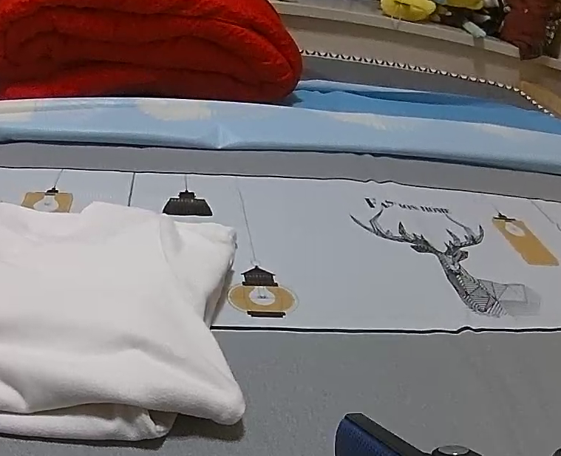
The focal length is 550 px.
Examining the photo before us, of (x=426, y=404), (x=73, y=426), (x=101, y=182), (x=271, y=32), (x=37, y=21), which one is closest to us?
(x=73, y=426)

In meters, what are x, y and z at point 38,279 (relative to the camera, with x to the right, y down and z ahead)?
(-0.192, 0.040, 0.410)

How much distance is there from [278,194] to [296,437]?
15.28 inches

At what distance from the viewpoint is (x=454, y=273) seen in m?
0.595

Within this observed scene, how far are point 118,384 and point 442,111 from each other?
3.320 feet

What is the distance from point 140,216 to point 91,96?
0.525 m

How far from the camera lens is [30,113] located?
2.643 feet

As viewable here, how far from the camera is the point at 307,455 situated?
351 mm

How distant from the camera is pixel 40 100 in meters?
0.853

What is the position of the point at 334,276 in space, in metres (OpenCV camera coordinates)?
(0.055, 0.048, 0.553)

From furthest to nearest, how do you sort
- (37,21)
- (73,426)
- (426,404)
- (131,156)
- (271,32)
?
(271,32) → (37,21) → (131,156) → (426,404) → (73,426)

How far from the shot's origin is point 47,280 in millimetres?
412

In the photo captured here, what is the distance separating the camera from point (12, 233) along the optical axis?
0.469m

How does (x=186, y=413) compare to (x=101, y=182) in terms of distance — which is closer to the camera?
(x=186, y=413)

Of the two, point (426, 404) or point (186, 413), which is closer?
point (186, 413)

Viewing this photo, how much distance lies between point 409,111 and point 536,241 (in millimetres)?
514

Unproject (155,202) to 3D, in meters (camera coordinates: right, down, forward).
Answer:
(-0.147, -0.031, 0.644)

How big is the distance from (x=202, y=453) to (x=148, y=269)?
6.45 inches

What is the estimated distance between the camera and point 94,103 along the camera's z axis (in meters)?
0.875

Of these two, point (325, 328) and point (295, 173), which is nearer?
point (325, 328)

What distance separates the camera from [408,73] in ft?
4.739

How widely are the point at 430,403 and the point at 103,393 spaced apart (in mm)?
251

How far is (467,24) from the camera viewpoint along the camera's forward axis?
5.116 feet
